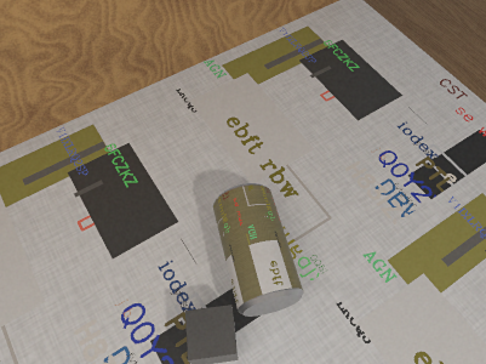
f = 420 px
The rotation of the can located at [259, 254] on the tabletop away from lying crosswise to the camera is 76 degrees.
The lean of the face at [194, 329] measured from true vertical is 90 degrees.
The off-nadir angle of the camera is 30 degrees.
